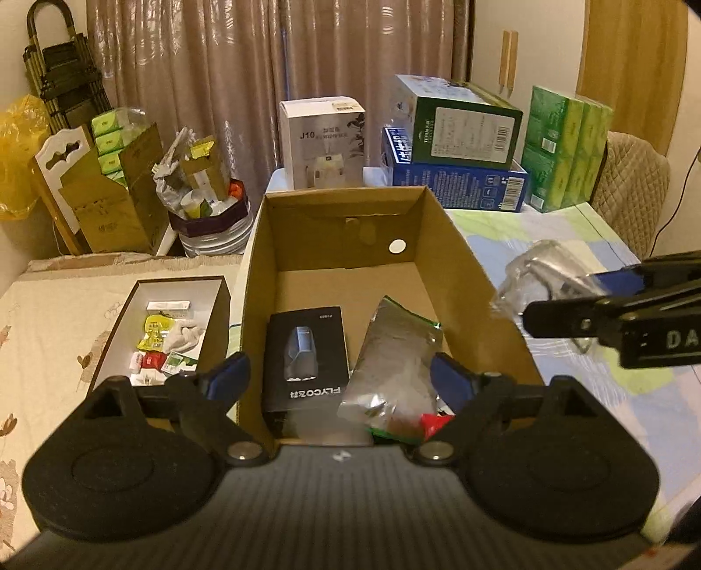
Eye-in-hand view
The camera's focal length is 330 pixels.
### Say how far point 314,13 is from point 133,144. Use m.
around 0.953m

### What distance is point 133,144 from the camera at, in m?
around 0.868m

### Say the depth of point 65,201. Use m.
around 0.804m

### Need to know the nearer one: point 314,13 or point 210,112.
point 314,13

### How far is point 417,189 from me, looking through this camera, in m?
around 0.400m

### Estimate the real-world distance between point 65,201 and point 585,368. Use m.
around 1.416m

